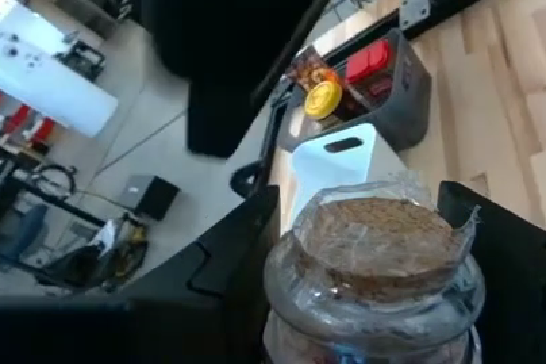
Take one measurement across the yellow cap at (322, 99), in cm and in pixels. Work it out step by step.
Real size ≈ 4.8 cm
Endpoints: (311, 115), (335, 83)
Apparent size = √((335 - 311)² + (115 - 83)²) = 40 px
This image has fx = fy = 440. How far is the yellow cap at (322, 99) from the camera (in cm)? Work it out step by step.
Distance = focal length × real size / apparent size = 440 × 4.8 / 40 = 52.8 cm
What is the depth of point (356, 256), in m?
0.068
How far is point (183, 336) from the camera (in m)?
0.048
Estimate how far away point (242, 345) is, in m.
0.072
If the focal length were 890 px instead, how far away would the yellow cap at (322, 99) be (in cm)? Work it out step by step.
Distance = focal length × real size / apparent size = 890 × 4.8 / 40 = 106.8 cm
